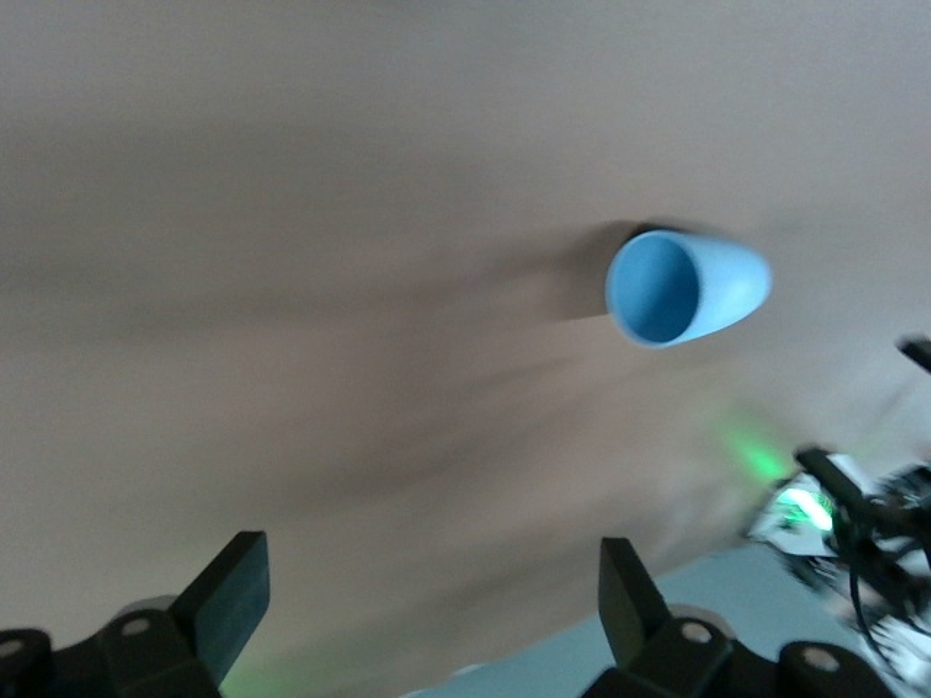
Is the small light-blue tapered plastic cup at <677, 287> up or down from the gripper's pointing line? up
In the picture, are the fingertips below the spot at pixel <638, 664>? no
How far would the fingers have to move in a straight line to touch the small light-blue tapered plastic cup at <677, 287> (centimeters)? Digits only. 32.1
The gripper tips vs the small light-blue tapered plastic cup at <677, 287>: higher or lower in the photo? lower
